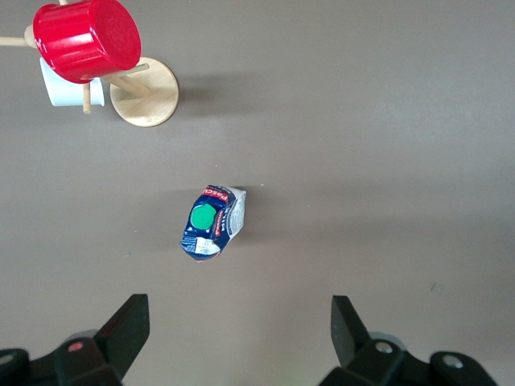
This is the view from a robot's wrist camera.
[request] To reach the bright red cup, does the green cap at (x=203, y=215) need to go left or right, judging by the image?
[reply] left
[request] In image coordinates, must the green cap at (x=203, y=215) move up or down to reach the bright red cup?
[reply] up
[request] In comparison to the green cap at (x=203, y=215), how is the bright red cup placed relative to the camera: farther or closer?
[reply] closer
